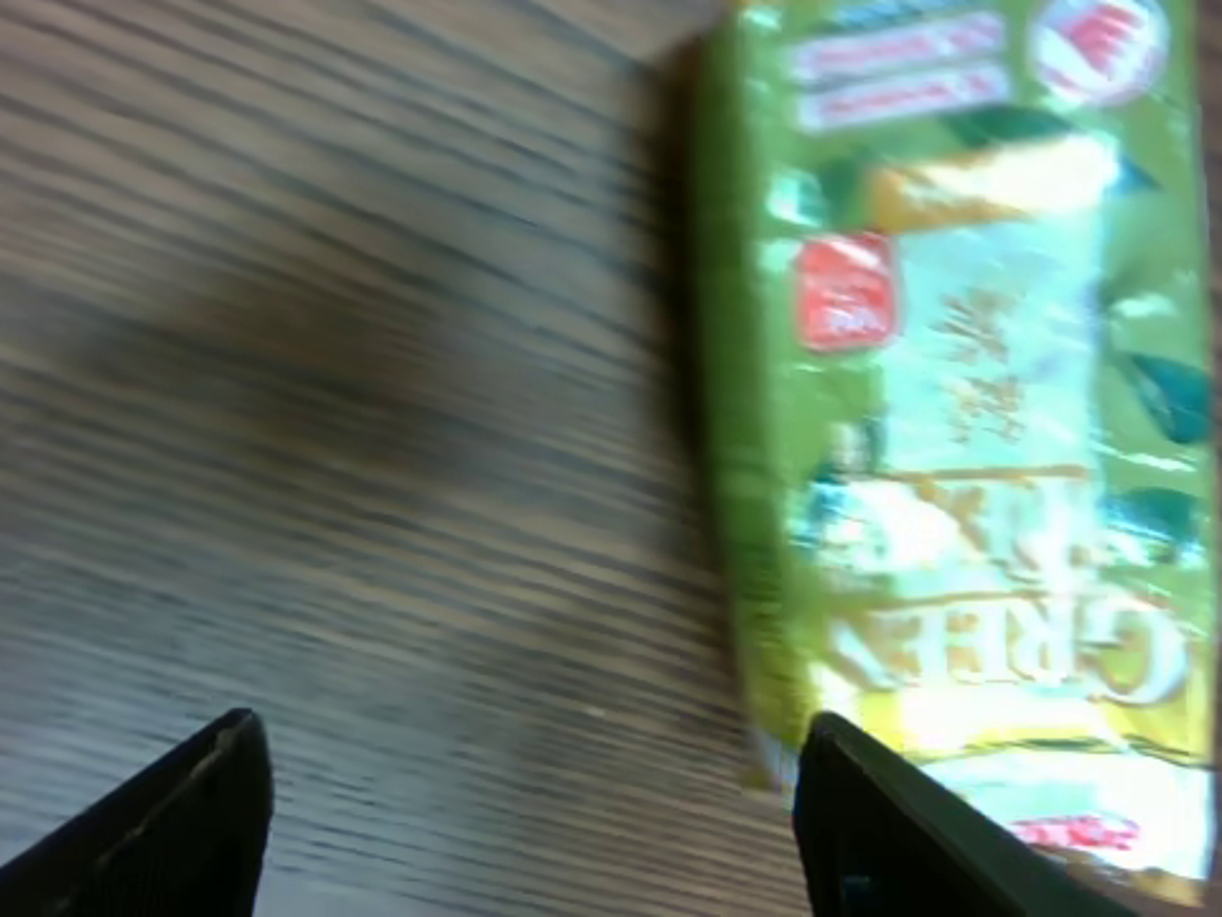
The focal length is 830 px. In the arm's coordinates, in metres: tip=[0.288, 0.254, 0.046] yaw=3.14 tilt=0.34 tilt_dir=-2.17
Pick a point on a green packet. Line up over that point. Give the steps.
Green packet: at (973, 436)
Where the gripper would land: (472, 608)
Error right in the image: about 0.066 m
Error up in the image: about 0.034 m
Image right, in the arm's axes = (cos(yaw), sin(yaw)) = (cos(3.14), sin(3.14)) = (-1.000, 0.002)
Image up, in the arm's axes = (-sin(yaw), cos(yaw)) = (-0.002, -1.000)
Move = error right * image right + error up * image up = 0.066 * (-1.000, 0.002) + 0.034 * (-0.002, -1.000) = (-0.066, -0.034) m
Target = tip + move = (0.288, 0.254) + (-0.066, -0.034) = (0.222, 0.220) m
Length of the move = sqrt((-0.066)^2 + (-0.034)^2) = 0.074 m
Already lined up (within 0.02 m)? 0.074 >= 0.02, so no
